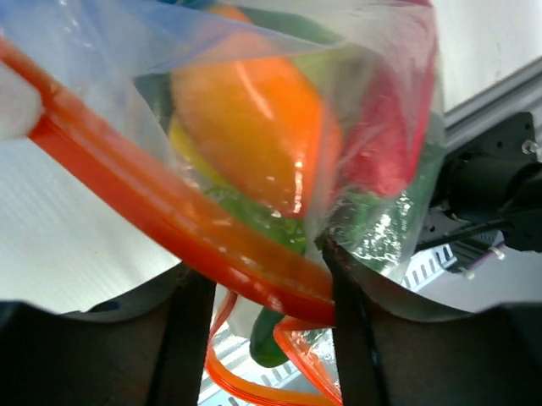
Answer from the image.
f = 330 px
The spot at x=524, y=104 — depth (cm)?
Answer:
33.4 cm
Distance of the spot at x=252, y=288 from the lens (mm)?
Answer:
108 mm
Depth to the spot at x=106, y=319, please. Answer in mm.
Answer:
62 mm
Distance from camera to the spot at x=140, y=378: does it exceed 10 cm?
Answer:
No
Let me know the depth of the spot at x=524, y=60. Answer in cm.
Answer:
32.3 cm
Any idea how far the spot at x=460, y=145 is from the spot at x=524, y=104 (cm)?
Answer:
9.2 cm
